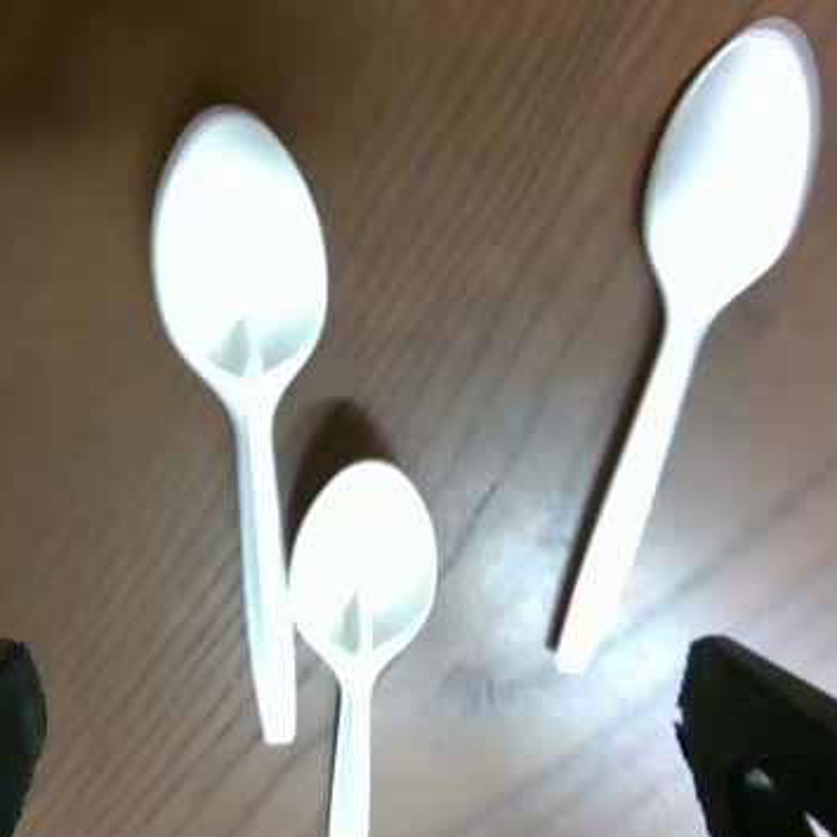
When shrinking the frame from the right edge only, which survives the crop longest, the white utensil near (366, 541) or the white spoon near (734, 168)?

the white utensil

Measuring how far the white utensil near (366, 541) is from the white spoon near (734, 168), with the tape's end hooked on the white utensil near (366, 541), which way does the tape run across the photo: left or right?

right

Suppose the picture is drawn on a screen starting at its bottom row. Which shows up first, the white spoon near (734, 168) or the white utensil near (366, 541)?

the white utensil

